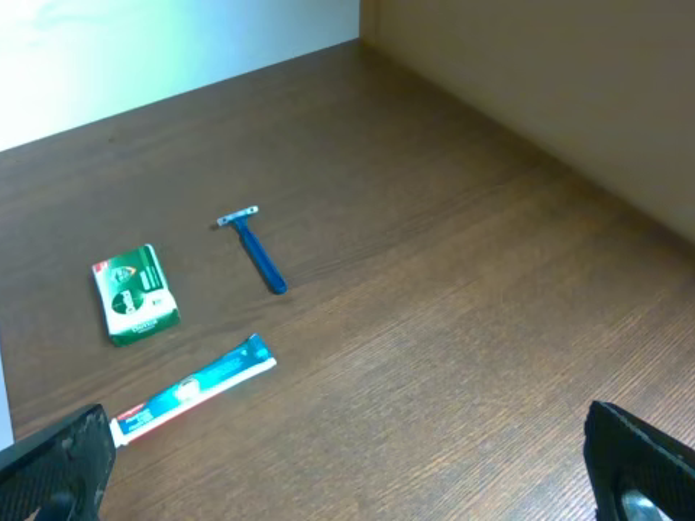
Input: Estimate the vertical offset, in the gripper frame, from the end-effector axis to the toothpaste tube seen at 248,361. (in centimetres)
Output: down 16.4cm
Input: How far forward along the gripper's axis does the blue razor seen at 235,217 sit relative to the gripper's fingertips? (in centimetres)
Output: 39.9cm
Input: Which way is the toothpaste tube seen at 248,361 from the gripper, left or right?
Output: left
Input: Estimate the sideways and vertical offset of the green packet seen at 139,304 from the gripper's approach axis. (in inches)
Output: left 6.7in / down 5.2in
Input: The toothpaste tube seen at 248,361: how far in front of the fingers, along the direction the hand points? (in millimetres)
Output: 242mm
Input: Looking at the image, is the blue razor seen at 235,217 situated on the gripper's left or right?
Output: left
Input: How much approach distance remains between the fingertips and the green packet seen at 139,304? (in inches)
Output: 10.9in
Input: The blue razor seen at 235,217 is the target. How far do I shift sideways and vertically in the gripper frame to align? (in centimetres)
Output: left 11.0cm / down 9.6cm
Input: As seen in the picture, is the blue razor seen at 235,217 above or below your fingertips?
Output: above
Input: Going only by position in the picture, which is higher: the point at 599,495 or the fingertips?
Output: the fingertips
